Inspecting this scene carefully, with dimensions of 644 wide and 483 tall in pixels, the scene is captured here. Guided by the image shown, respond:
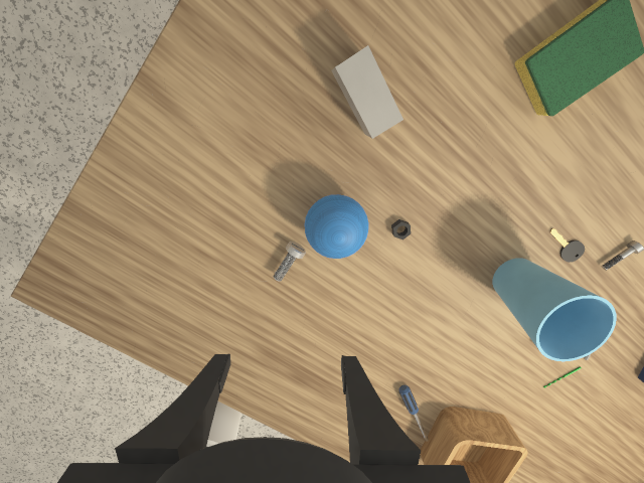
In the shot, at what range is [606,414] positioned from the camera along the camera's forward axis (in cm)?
54.3

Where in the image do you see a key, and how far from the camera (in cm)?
(569, 248), 42.0 cm

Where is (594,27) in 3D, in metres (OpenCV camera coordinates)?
(0.245, -0.192, 0.310)

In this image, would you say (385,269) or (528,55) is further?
(385,269)

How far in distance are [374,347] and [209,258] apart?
0.246m

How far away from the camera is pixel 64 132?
0.932 meters

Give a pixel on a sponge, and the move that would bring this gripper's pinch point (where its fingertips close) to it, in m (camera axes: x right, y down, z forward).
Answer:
(581, 55), offset (0.254, -0.220, 0.176)

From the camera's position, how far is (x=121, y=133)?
34.3cm

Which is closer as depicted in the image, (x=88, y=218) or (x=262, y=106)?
(x=262, y=106)

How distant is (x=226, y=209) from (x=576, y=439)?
2.154 feet

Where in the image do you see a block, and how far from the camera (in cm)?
(367,93), 30.4 cm

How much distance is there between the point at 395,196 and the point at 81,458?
1.751 meters

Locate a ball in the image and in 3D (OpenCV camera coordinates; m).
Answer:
(336, 226), at (0.014, -0.014, 0.326)

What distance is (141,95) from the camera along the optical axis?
33.1 centimetres

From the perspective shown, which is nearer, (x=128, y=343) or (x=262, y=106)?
(x=262, y=106)

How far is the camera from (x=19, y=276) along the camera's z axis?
1085 millimetres

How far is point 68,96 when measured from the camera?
89.9 cm

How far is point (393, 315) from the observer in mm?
447

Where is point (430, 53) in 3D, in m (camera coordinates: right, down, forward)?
(0.104, -0.181, 0.332)

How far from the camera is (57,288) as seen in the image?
0.404 metres

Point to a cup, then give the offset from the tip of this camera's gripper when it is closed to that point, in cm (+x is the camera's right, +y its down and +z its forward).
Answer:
(542, 298), offset (23.5, 0.8, 20.1)

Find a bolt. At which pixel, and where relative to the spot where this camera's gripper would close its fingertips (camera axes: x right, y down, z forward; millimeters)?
[289, 260], offset (-22, -28, 247)

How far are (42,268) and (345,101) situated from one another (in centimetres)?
38.6
